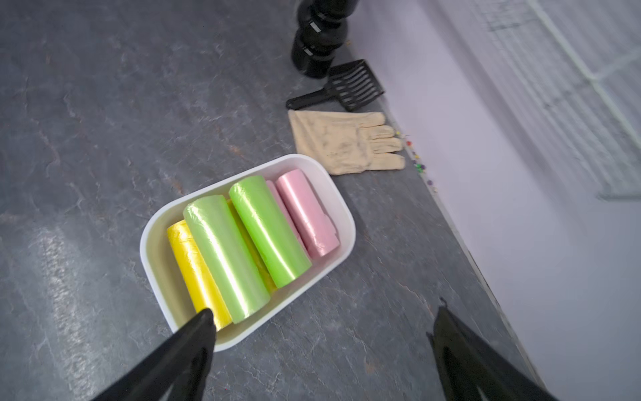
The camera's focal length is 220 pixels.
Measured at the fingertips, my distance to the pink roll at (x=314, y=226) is 23.8 cm.
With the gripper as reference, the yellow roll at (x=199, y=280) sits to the left.
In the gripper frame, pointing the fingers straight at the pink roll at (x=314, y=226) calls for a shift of 1.1 cm left and 9.8 cm down.
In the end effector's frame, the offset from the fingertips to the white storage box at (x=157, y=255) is 18.2 cm left, 7.7 cm down and 12.9 cm forward.
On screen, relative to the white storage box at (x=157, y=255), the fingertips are lower.
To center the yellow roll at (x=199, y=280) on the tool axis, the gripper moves 13.8 cm left and 10.3 cm down.
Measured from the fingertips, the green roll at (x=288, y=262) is 17.3 cm away.
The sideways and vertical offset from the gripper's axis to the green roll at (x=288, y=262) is 4.0 cm left and 9.4 cm down.
